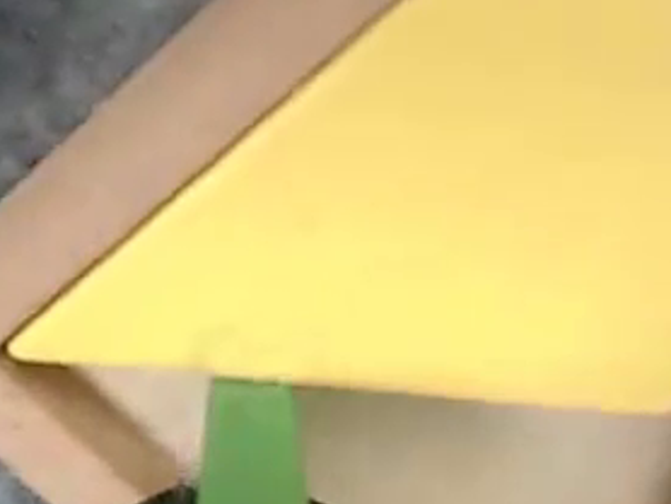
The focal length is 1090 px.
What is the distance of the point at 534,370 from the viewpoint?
11.3 centimetres

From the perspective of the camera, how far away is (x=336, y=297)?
111 millimetres

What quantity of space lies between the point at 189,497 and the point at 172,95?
4.3cm

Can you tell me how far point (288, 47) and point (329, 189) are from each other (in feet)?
0.046

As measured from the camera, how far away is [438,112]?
0.336ft

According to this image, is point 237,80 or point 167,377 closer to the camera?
point 237,80

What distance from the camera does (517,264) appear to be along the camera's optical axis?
10.9cm

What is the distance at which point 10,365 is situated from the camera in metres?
0.119

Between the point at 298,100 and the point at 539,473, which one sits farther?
the point at 539,473

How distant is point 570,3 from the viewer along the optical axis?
0.320 ft

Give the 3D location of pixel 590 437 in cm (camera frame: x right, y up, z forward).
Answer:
(2.9, -2.1, 12.4)

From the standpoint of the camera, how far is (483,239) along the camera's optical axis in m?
0.108

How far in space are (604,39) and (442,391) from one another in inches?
1.53

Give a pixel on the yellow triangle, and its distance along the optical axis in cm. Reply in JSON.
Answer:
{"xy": [486, 189], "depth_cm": 10.5}

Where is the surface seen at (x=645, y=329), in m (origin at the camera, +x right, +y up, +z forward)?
(0.031, -0.008, 0.111)

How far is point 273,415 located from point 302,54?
3.8cm

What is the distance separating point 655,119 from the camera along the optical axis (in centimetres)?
10.2

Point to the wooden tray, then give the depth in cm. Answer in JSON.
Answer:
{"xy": [235, 66], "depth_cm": 10.2}

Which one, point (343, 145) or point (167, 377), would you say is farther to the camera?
point (167, 377)
